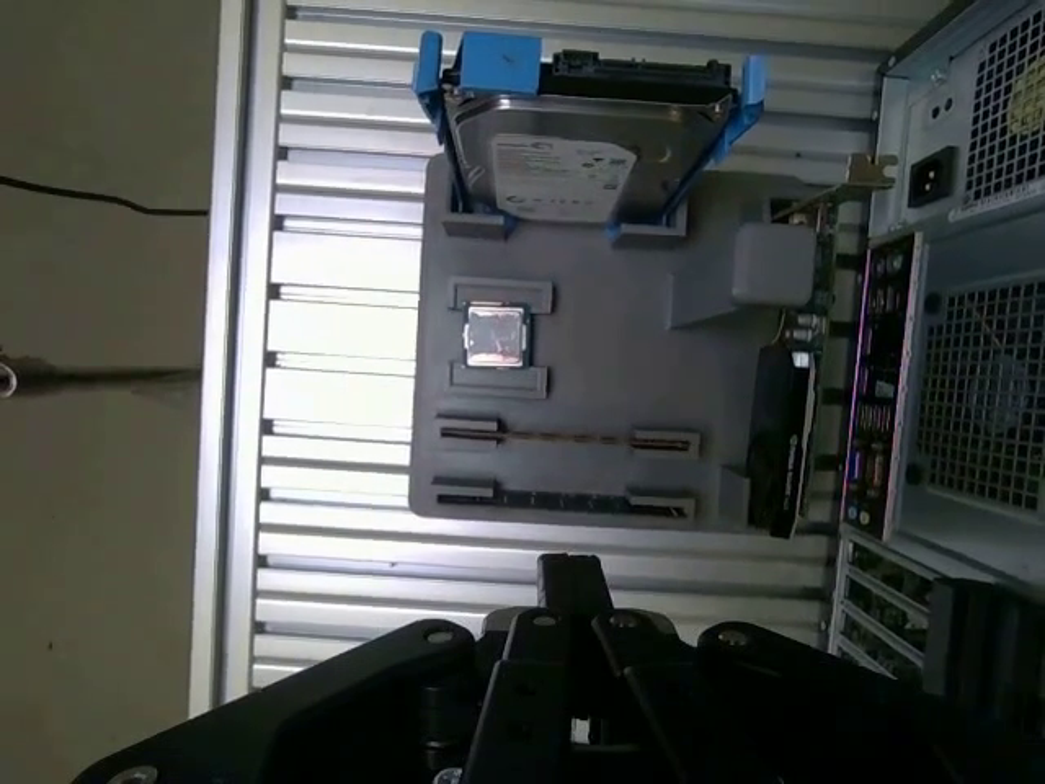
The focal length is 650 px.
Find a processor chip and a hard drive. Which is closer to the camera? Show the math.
Processor chip: at (495, 327), depth ≈ 35.4 cm
Hard drive: at (582, 138), depth ≈ 24.1 cm
Compare the depths: 24.1 < 35.4
Closer: hard drive
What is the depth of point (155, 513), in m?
1.16
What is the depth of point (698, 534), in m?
0.38
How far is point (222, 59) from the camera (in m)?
0.36
